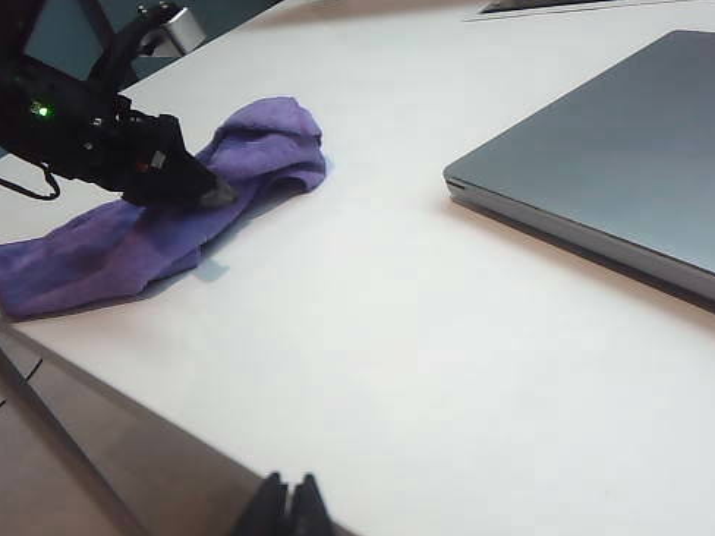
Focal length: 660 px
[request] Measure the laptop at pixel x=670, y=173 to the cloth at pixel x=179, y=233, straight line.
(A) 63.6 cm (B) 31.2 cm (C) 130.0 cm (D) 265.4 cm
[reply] (B) 31.2 cm
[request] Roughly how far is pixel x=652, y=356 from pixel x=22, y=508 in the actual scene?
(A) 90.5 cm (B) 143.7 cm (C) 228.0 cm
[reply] (B) 143.7 cm
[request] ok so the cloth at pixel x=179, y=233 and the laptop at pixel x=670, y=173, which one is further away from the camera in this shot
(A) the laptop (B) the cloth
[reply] (B) the cloth
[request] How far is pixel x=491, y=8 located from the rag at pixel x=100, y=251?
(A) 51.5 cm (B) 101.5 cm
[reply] (A) 51.5 cm
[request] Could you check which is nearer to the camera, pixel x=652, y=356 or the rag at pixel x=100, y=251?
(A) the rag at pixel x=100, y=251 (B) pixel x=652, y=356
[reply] (B) pixel x=652, y=356
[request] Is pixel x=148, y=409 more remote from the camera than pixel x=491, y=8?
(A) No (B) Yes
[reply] (A) No
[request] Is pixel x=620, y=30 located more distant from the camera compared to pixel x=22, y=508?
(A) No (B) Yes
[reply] (A) No
